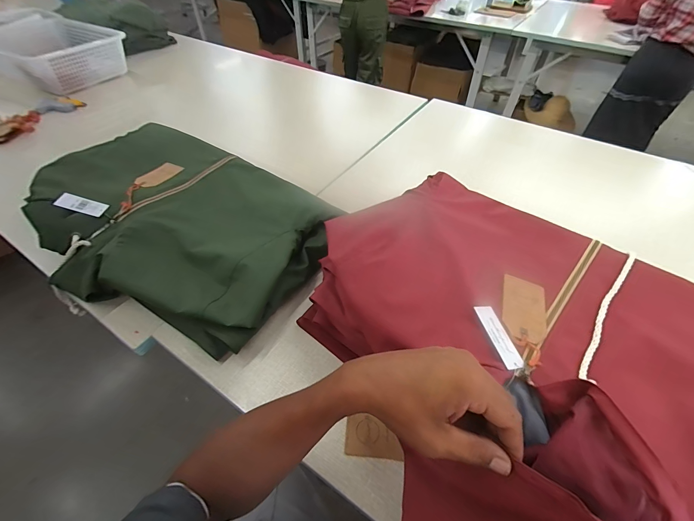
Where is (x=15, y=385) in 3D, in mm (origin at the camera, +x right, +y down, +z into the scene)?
(-1211, 457, 1137)

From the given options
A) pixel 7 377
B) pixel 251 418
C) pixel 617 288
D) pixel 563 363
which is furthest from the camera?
pixel 7 377

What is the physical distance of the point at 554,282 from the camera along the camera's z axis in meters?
0.45

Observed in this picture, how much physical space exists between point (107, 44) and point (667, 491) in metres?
1.68

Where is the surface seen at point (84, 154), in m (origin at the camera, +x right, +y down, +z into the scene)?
(-0.591, -0.238, 0.700)

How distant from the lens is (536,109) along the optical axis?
2067mm

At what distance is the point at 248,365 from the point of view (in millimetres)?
484

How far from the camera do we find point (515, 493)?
242 millimetres

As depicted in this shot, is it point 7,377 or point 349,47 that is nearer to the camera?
point 7,377

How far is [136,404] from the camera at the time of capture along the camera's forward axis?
4.163 feet

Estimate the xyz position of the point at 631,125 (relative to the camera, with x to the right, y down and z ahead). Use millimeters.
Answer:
(1541, -730, 1685)

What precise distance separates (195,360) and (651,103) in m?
2.31

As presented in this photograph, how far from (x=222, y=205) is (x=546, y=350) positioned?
64.6 centimetres

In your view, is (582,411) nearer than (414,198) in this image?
Yes

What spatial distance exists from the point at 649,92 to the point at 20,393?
120.18 inches

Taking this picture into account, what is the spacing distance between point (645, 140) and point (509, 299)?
2.08 meters

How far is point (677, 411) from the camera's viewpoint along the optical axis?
1.098 ft

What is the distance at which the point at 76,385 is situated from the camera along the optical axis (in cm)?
125.1

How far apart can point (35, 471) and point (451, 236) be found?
152.4 centimetres

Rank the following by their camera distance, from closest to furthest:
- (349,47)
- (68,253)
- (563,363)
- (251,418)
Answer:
(251,418) < (563,363) < (68,253) < (349,47)

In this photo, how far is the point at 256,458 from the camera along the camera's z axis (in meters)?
0.28

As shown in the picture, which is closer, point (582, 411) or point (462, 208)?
point (582, 411)

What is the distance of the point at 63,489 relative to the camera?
1.08m
